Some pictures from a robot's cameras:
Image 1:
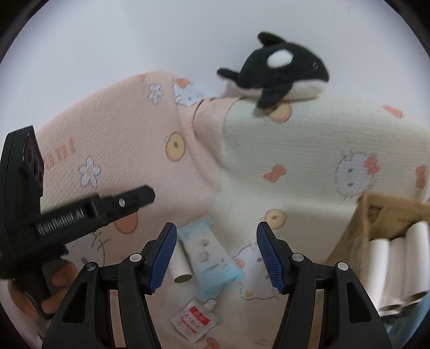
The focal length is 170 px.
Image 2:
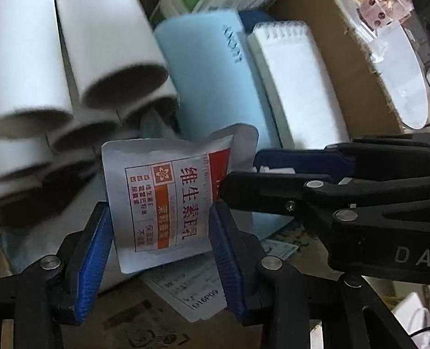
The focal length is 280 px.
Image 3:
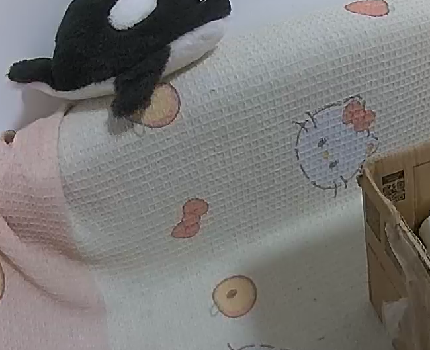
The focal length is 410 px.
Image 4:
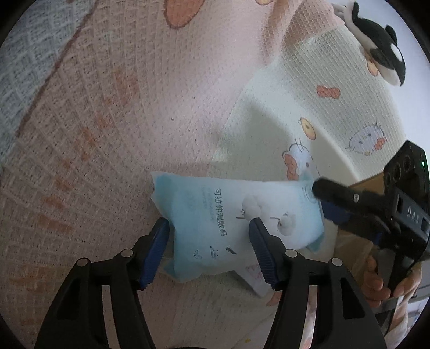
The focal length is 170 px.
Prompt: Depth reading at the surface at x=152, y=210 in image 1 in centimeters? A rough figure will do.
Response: Maybe 35 cm.

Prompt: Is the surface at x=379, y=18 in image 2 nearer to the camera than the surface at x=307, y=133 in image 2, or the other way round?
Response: The surface at x=307, y=133 in image 2.

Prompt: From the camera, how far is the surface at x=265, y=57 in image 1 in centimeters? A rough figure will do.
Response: Its depth is about 23 cm.

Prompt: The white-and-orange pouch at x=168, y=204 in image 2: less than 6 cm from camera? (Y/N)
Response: N

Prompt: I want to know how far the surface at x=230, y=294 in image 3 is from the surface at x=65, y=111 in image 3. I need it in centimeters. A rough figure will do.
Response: About 29 cm apart.

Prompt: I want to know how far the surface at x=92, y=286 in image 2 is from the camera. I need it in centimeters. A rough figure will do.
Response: Estimated at 8 cm.

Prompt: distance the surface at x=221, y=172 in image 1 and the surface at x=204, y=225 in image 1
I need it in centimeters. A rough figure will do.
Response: Somewhere around 14 cm.

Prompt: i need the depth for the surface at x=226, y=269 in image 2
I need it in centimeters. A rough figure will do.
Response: Approximately 9 cm.

